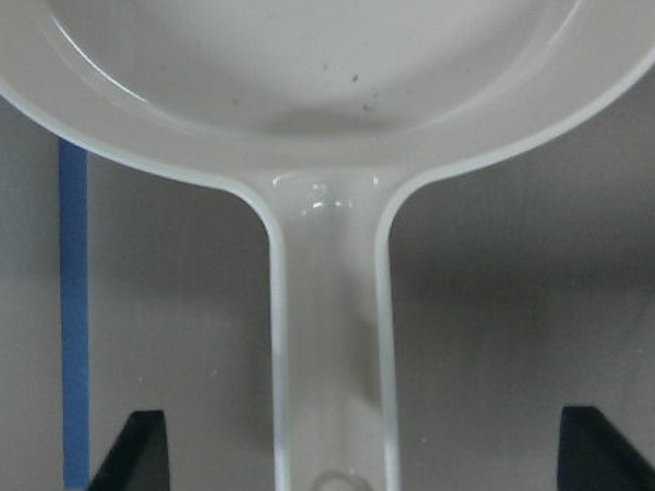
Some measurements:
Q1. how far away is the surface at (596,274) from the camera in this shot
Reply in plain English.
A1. The z-distance from the camera to the surface at (596,274) is 23.9 centimeters.

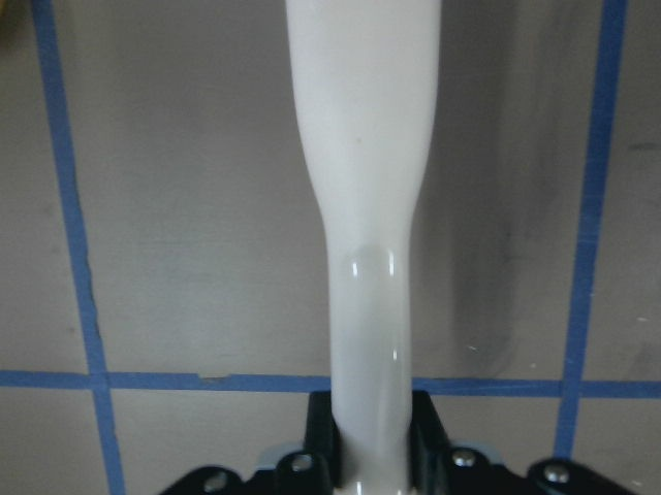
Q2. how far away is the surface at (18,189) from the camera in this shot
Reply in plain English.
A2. The z-distance from the camera to the surface at (18,189) is 23.0 centimeters.

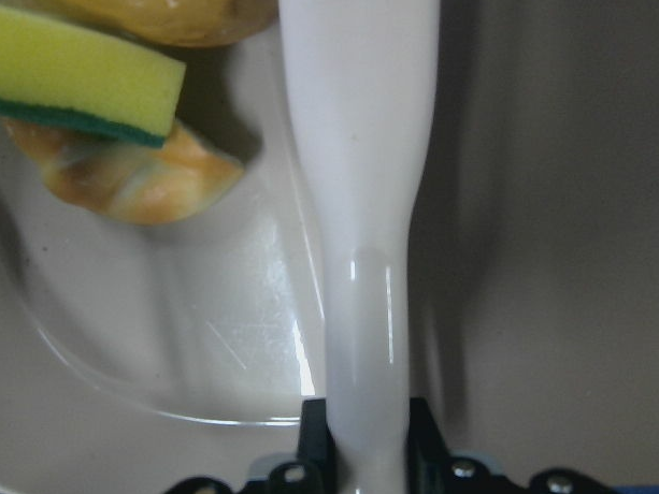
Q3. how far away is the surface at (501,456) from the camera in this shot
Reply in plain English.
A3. The z-distance from the camera to the surface at (501,456) is 20.1 centimeters.

